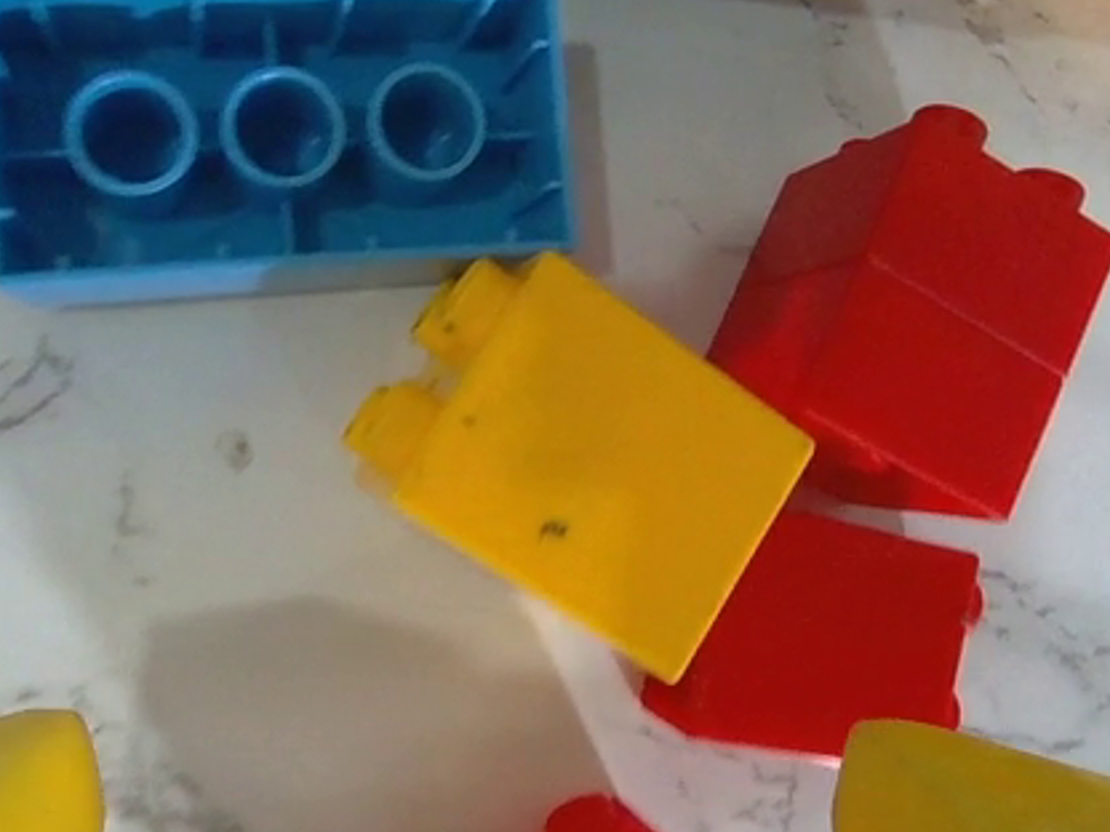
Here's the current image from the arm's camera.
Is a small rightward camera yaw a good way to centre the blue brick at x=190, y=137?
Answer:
no
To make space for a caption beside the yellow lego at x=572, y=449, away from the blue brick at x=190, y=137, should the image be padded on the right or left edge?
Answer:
right
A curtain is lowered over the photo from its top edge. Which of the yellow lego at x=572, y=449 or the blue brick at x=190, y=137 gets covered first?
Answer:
the blue brick
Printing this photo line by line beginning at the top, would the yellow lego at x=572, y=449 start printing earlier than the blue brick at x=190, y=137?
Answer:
no
